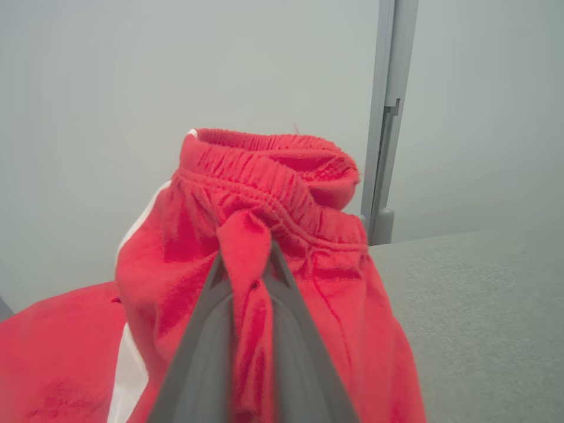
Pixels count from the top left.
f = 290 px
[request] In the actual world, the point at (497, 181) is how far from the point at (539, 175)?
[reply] The point at (497, 181) and the point at (539, 175) sit about 11.3cm from each other.
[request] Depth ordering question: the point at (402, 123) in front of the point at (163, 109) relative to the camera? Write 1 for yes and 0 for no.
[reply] 0
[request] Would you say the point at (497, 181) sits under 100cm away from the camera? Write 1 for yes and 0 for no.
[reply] 1
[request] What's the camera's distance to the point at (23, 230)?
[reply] The point at (23, 230) sits 57.1cm from the camera.
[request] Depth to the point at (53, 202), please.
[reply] By my estimate, the point at (53, 202) is 55.5cm from the camera.
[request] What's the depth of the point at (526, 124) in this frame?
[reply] The point at (526, 124) lies at roughly 68.0cm from the camera.
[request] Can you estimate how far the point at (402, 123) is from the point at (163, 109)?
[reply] The distance of the point at (163, 109) from the point at (402, 123) is about 48.6cm.
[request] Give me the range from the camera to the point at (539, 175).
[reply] In this image, the depth of the point at (539, 175) is roughly 76.4cm.
